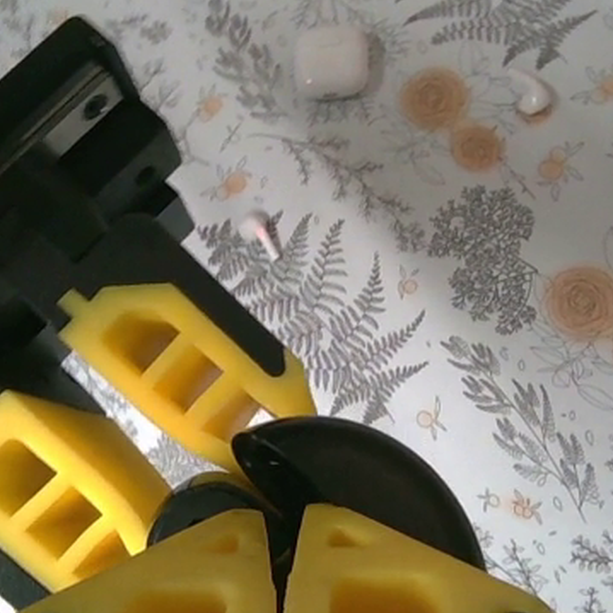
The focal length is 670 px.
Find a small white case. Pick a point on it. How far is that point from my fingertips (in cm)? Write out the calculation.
Where the fingertips would meet: pixel (276, 540), depth ≈ 9.3 cm
Small white case: pixel (333, 52), depth ≈ 40.1 cm
Ahead = object depth - fingertip depth = 40.1 - 9.3 = 30.8 cm
Right of the fingertips ≈ 3.8 cm
Down from the fingertips ≈ -17.6 cm
Distance = √(ahead² + right² + down²) = √(30.8² + 3.8² + (-17.6)²) = 35.7 cm
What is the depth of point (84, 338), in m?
0.112
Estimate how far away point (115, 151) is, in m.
0.139
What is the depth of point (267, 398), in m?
0.118
